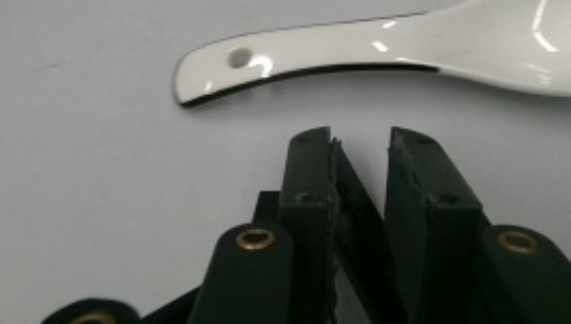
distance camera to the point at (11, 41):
13.5 cm
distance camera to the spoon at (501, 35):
11.3 cm
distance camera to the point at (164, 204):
11.4 cm
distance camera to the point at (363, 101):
12.2 cm
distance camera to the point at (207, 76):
11.6 cm
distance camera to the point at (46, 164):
11.9 cm
